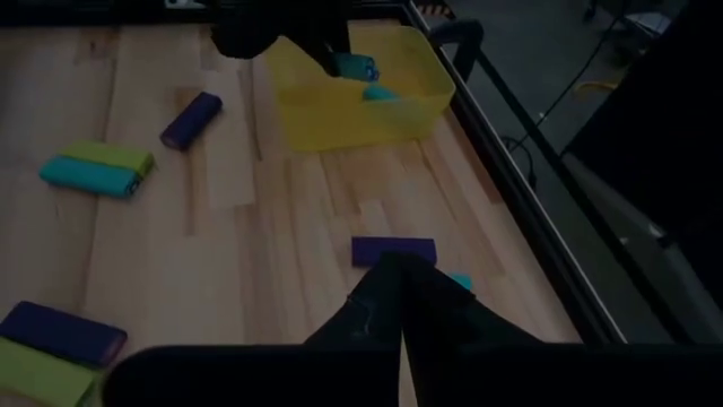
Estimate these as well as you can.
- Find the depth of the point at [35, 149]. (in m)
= 0.345
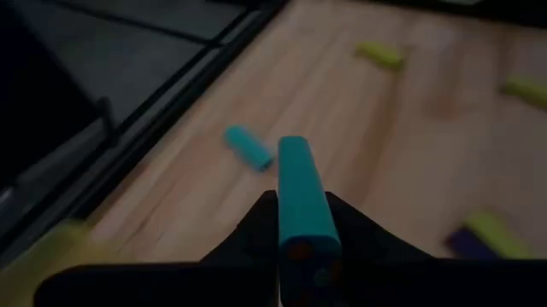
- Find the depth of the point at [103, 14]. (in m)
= 2.345
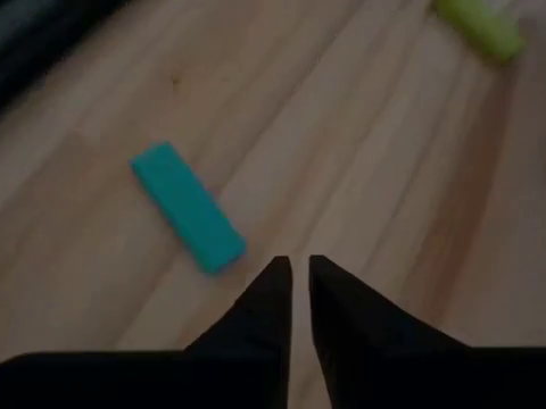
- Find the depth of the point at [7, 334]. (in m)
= 0.169
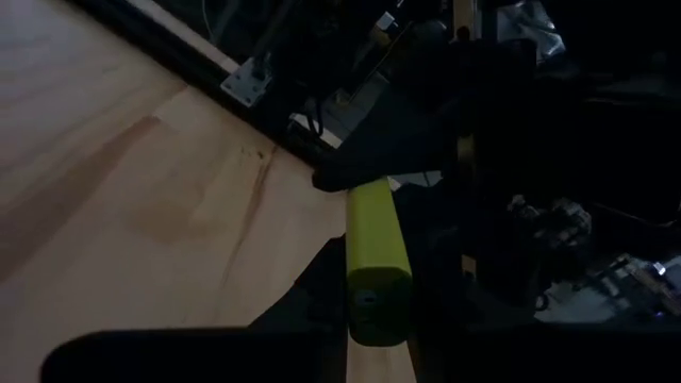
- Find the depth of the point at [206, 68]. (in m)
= 0.475
